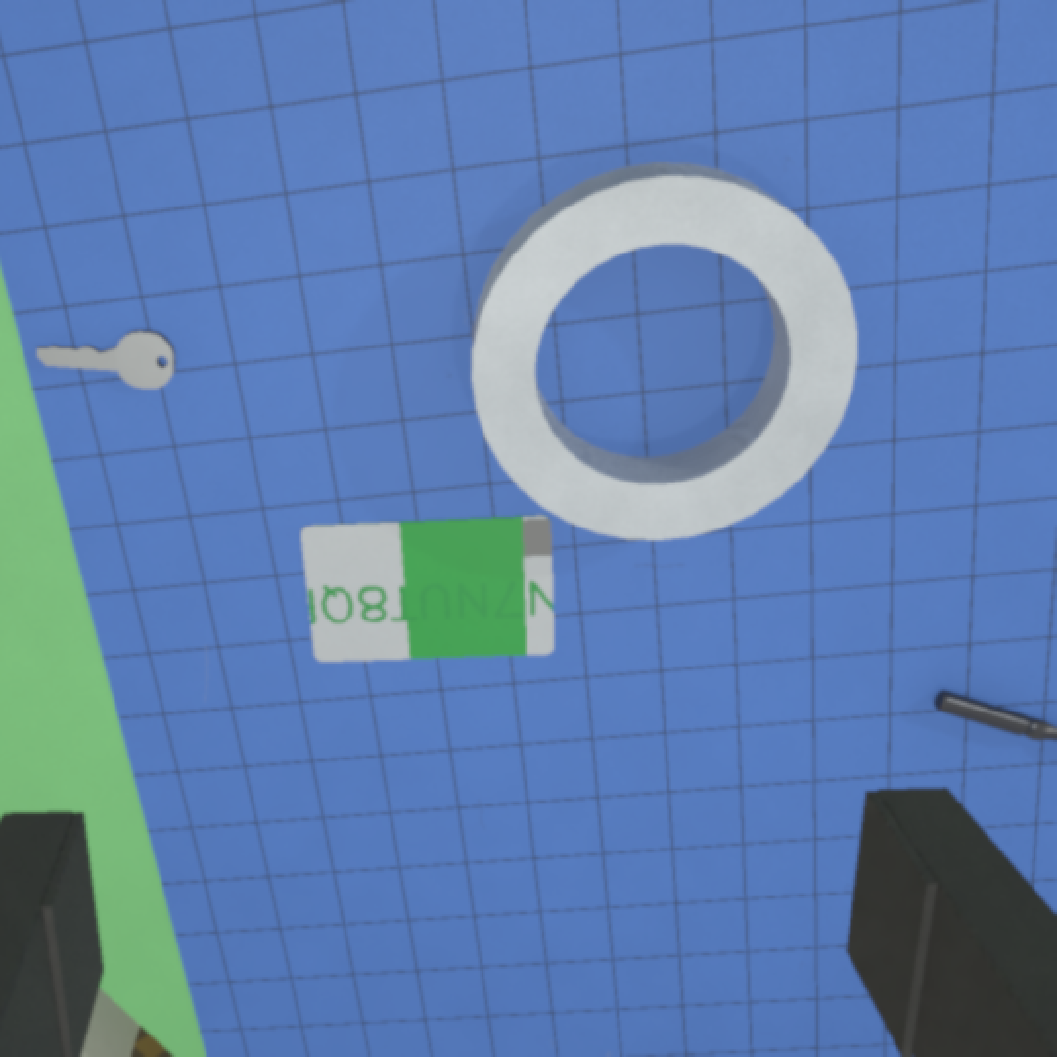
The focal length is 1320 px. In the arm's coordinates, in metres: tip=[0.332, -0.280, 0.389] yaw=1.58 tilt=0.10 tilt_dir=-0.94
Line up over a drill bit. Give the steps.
Drill bit: pixel (993, 717)
Spot straight below the gripper: (471, 266)
Gap right in the picture ≈ 0.181 m
Gap up in the picture ≈ -0.159 m
Picture right, in the arm's axes = (cos(yaw), sin(yaw)) = (cos(1.58), sin(1.58)) = (-0.009, 1.000)
Picture up, in the arm's axes = (-sin(yaw), cos(yaw)) = (-1.000, -0.009)
Move = gap right × picture right + gap up × picture up = 0.181 × (-0.009, 1.000) + (-0.159) × (-1.000, -0.009) = (0.157, 0.182) m
New position = tip + move = (0.332, -0.280) + (0.157, 0.182) = (0.489, -0.098) m
Length of the move = √(0.157² + 0.182²) = 0.240 m
Lined up already (within 0.02 m)? 0.240 ≥ 0.02, so no
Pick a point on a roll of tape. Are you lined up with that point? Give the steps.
Roll of tape: pixel (735, 453)
Spot straight below the gripper: (471, 266)
Gap right in the picture ≈ 0.081 m
Gap up in the picture ≈ -0.056 m
Picture right, in the arm's axes = (cos(yaw), sin(yaw)) = (cos(1.58), sin(1.58)) = (-0.009, 1.000)
Picture up, in the arm's axes = (-sin(yaw), cos(yaw)) = (-1.000, -0.009)
Move = gap right × picture right + gap up × picture up = 0.081 × (-0.009, 1.000) + (-0.056) × (-1.000, -0.009) = (0.055, 0.082) m
New position = tip + move = (0.332, -0.280) + (0.055, 0.082) = (0.387, -0.198) m
Length of the move = √(0.055² + 0.082²) = 0.099 m
Lined up (within 0.02 m)? 0.099 ≥ 0.02, so no
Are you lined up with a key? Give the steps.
Key: pixel (122, 359)
Spot straight below the gripper: (471, 266)
Gap right in the picture ≈ -0.114 m
Gap up in the picture ≈ -0.028 m
Picture right, in the arm's axes = (cos(yaw), sin(yaw)) = (cos(1.58), sin(1.58)) = (-0.009, 1.000)
Picture up, in the arm's axes = (-sin(yaw), cos(yaw)) = (-1.000, -0.009)
Move = gap right × picture right + gap up × picture up = -0.114 × (-0.009, 1.000) + (-0.028) × (-1.000, -0.009) = (0.029, -0.114) m
New position = tip + move = (0.332, -0.280) + (0.029, -0.114) = (0.361, -0.394) m
Length of the move = √(0.029² + (-0.114)²) = 0.118 m
Lined up (within 0.02 m)? 0.118 ≥ 0.02, so no
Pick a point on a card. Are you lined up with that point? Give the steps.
Card: pixel (429, 588)
Spot straight below the gripper: (471, 266)
Gap right in the picture ≈ -0.014 m
Gap up in the picture ≈ -0.113 m
Picture right, in the arm's axes = (cos(yaw), sin(yaw)) = (cos(1.58), sin(1.58)) = (-0.009, 1.000)
Picture up, in the arm's axes = (-sin(yaw), cos(yaw)) = (-1.000, -0.009)
Move = gap right × picture right + gap up × picture up = -0.014 × (-0.009, 1.000) + (-0.113) × (-1.000, -0.009) = (0.113, -0.013) m
New position = tip + move = (0.332, -0.280) + (0.113, -0.013) = (0.445, -0.293) m
Length of the move = √(0.113² + (-0.013)²) = 0.114 m
Lined up (within 0.02 m)? 0.114 ≥ 0.02, so no
